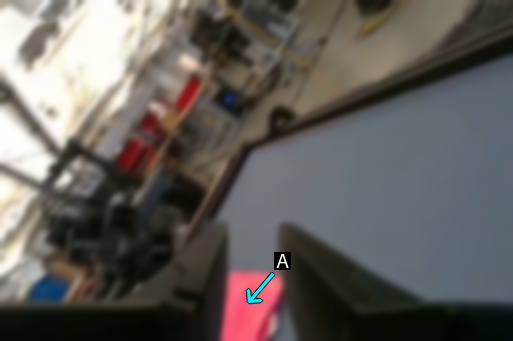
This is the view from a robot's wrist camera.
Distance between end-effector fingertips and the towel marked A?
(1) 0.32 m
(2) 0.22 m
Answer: 1
